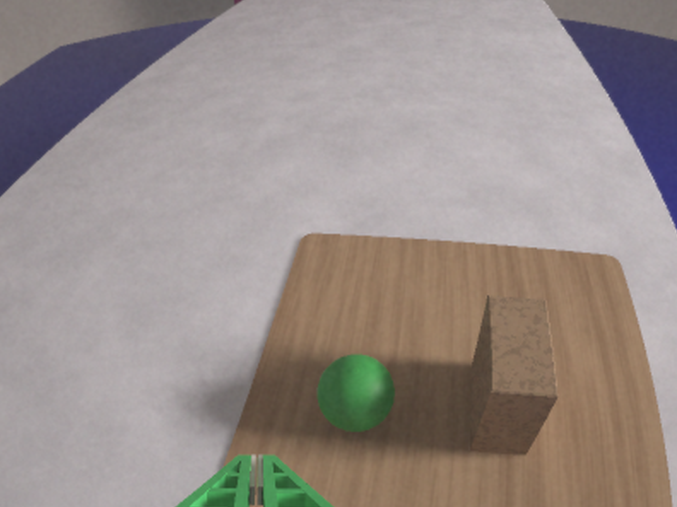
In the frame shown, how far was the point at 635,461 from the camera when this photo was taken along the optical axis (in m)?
0.238

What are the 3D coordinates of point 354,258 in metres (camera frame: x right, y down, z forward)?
(0.012, 0.004, 0.381)

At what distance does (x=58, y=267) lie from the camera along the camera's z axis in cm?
40.6

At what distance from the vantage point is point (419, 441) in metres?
0.263

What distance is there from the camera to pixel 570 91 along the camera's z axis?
610mm

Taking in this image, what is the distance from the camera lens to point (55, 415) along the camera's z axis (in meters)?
0.285

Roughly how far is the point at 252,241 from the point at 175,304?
8.6 centimetres

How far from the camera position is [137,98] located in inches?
27.73

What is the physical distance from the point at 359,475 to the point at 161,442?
120 millimetres

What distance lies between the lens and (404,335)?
0.322m

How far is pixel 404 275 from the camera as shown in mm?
363

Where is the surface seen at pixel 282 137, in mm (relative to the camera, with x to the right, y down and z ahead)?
(-59, -130, 544)
